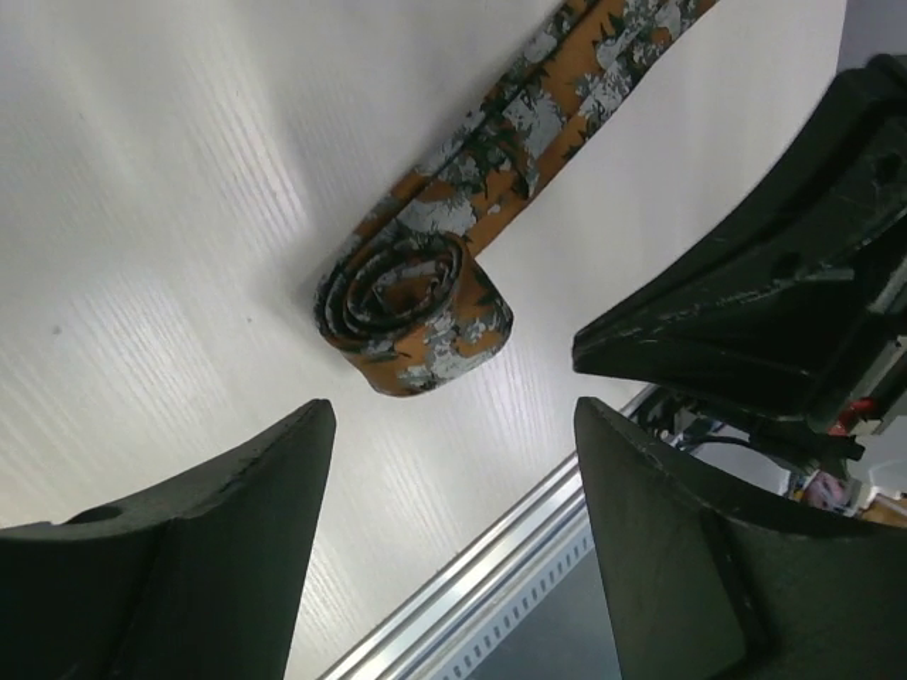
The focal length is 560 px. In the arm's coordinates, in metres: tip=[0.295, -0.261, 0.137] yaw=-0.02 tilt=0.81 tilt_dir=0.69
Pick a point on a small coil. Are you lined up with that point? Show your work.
Small coil: pixel (411, 312)
Going straight down, the gripper lands at: (268, 291)
Offset right in the picture ≈ 0.044 m
Offset up in the picture ≈ -0.007 m
Picture right, in the arm's axes = (cos(yaw), sin(yaw)) = (cos(-0.02), sin(-0.02)) = (1.000, -0.020)
Picture up, in the arm's axes = (-sin(yaw), cos(yaw)) = (0.020, 1.000)
Move = offset right × picture right + offset up × picture up = 0.044 × (1.000, -0.020) + (-0.007) × (0.020, 1.000) = (0.044, -0.008) m
Goal = tip + move = (0.295, -0.261) + (0.044, -0.008) = (0.339, -0.269) m
Length of the move = √(0.044² + (-0.008)²) = 0.045 m
Lined up (within 0.02 m)? 0.045 ≥ 0.02, so no
